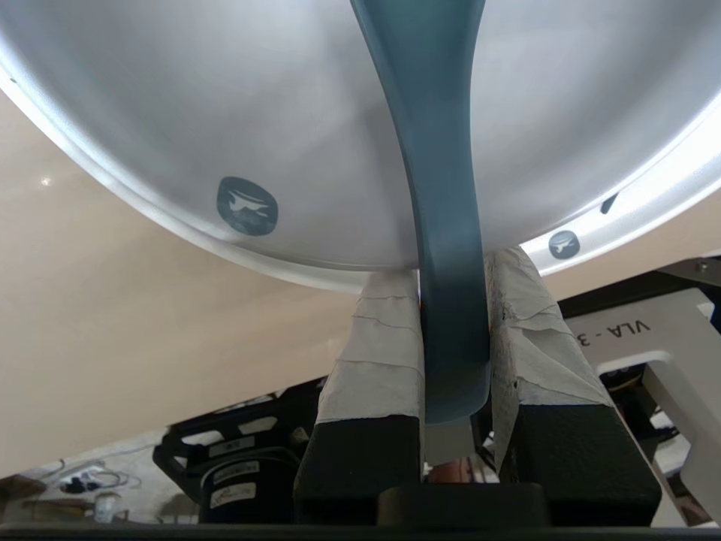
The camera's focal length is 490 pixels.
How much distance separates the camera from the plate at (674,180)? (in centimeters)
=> Somewhere near 16.0 centimeters.
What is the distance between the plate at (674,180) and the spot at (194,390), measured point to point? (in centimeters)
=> Around 26.5 centimeters, point to point.
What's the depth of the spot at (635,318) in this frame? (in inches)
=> Around 14.6 inches.
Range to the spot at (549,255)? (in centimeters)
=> It's 16.7 centimeters away.
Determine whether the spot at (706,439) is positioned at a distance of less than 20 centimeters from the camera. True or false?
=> False
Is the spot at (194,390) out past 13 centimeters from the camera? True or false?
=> True
